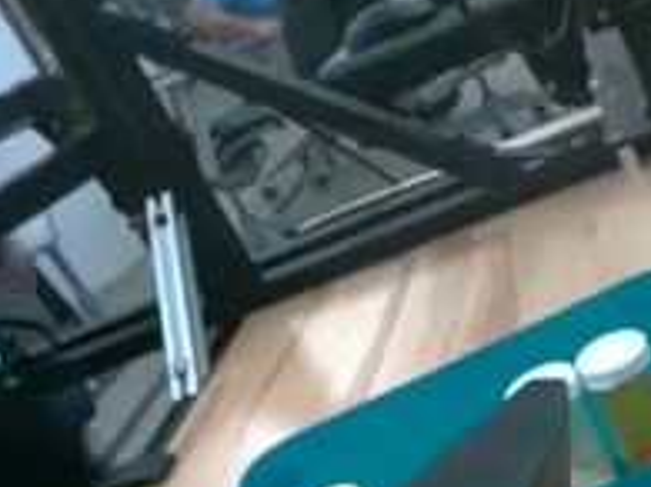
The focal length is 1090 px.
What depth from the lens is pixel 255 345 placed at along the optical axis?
0.780 metres

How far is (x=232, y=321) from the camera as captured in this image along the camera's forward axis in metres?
0.850

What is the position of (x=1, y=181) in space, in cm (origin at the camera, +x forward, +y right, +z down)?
(101.8, -26.9, -5.3)

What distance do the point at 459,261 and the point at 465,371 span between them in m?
0.322

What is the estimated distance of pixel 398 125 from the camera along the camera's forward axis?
79.2 centimetres

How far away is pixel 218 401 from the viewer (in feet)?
2.344

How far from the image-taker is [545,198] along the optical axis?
75.4cm

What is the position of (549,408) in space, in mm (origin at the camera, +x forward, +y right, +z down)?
(97, 20, 15)

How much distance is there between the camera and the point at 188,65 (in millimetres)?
796

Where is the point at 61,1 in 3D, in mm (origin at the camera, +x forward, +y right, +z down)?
(788, -171, -164)

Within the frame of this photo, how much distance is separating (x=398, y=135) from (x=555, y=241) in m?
0.167

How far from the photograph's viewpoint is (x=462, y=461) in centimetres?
8.5

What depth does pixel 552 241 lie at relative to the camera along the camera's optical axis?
677mm

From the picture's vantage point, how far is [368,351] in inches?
26.46

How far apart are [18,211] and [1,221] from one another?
0.59 inches
